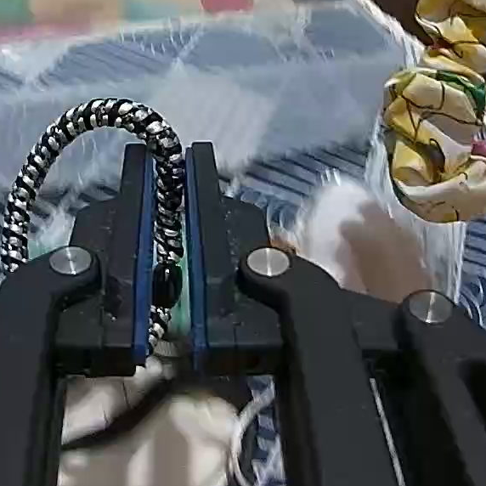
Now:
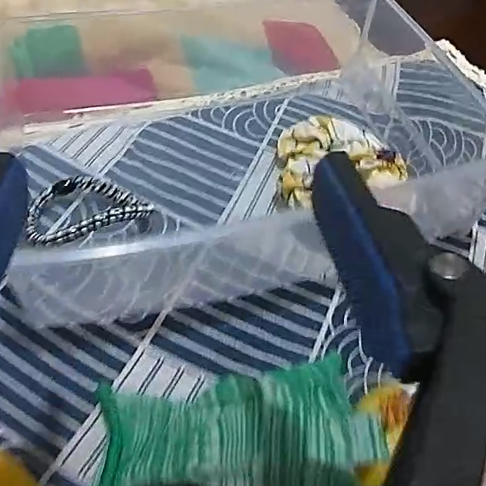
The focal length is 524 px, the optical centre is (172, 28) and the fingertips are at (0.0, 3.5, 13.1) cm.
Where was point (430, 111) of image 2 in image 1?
[335, 44]
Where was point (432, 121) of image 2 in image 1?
[336, 52]
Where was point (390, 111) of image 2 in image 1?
[298, 43]
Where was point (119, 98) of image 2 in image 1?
[57, 32]
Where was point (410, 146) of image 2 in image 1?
[312, 67]
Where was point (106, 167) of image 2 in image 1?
[37, 75]
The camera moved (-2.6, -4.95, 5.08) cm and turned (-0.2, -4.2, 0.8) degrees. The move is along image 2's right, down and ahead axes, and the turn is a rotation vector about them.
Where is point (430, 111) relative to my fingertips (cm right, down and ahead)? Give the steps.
In image 1: (335, 44)
Lens distortion: too large to triangulate
Depth ≈ 29.2 cm
Right of the camera ≈ 15.8 cm
Down from the camera ≈ 5.1 cm
From the fingertips = (right, down, depth) - fingertips = (15.8, 5.1, 29.2) - (0.0, 3.5, 13.1) = (15.8, 1.6, 16.1) cm
If I closed now, would that point be between the fingertips? no
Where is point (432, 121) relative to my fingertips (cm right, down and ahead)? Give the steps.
In image 1: (336, 52)
Lens distortion: too large to triangulate
Depth ≈ 29.1 cm
Right of the camera ≈ 16.0 cm
Down from the camera ≈ 5.7 cm
From the fingertips = (right, down, depth) - fingertips = (16.0, 5.7, 29.1) - (0.0, 3.5, 13.1) = (16.0, 2.2, 16.0) cm
If I closed now, would that point be between the fingertips? no
